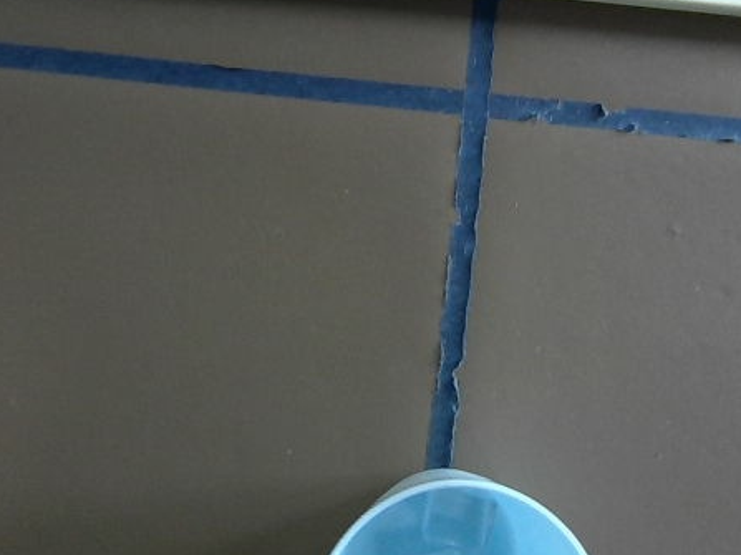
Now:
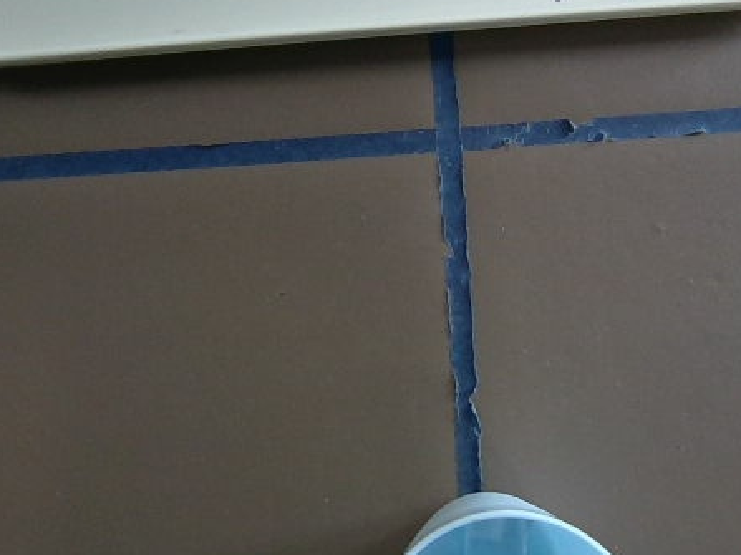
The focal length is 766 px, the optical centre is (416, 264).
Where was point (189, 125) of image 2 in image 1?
[211, 43]
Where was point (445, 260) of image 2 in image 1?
[451, 227]
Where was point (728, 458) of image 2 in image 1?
[704, 473]
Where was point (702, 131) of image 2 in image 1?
[734, 139]
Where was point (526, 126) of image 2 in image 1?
[557, 104]
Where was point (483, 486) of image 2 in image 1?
[451, 463]
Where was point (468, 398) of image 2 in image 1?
[451, 371]
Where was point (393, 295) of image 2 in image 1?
[393, 253]
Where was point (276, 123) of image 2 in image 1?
[301, 56]
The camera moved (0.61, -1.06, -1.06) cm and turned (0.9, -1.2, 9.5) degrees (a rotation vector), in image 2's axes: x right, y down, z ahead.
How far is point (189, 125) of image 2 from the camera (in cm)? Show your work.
Same point in image 1: (211, 43)
Lens distortion: small
Corrected for the turn = (211, 43) rotated by (-0.9, 1.2, -9.5) degrees = (197, 92)
Shift in y = 92 - 125 = -33 px
Pixels from centre = 92 - 264 = -172 px
Depth = (focal length * move down - pixels from centre * move ahead) / shift = (766 * (-1.06) - (-172) * (-1.06)) / (-33) = (-811.96 - 182.32) / (-33) = -994.28 / (-33) = 30.1 cm
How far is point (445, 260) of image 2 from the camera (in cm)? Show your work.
Same point in image 1: (451, 227)
Lens distortion: small
Corrected for the turn = (451, 227) rotated by (-0.9, 1.2, -9.5) degrees = (461, 232)
Shift in y = 232 - 260 = -28 px
Pixels from centre = 232 - 264 = -32 px
Depth = (focal length * move down - pixels from centre * move ahead) / shift = (766 * (-1.06) - (-32) * (-1.06)) / (-28) = (-811.96 - 33.92) / (-28) = -845.88 / (-28) = 30.2 cm
